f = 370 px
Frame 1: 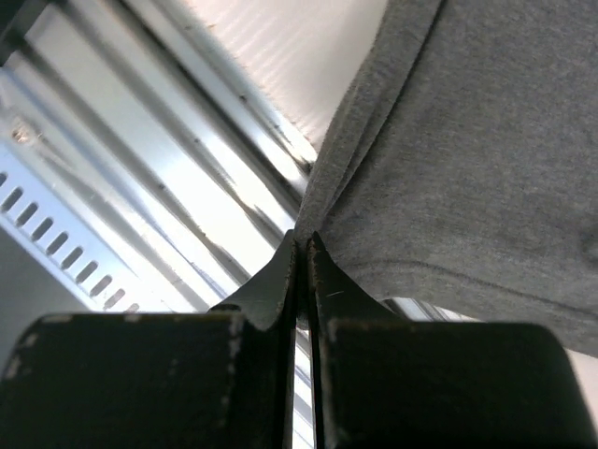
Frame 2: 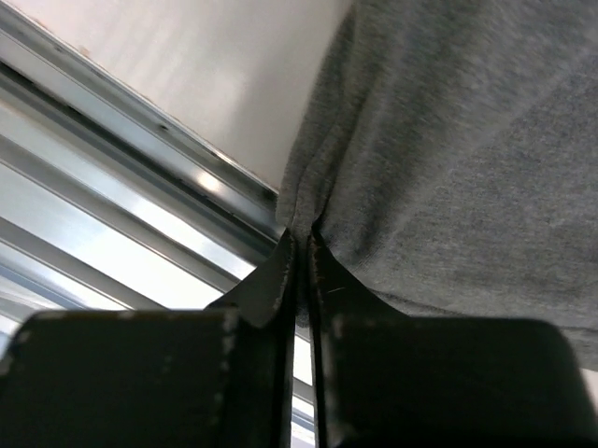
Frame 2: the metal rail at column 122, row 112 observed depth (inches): 5.3
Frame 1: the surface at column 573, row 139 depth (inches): 6.6
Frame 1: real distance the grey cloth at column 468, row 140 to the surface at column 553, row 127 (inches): 1.6
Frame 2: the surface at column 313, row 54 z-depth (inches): 5.1
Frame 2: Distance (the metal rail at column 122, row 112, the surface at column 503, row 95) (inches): 5.8
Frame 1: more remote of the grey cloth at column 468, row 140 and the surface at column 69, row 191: surface at column 69, row 191
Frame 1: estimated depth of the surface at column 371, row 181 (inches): 6.6
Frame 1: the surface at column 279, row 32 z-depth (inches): 7.1
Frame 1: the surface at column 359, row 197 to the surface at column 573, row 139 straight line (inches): 4.1
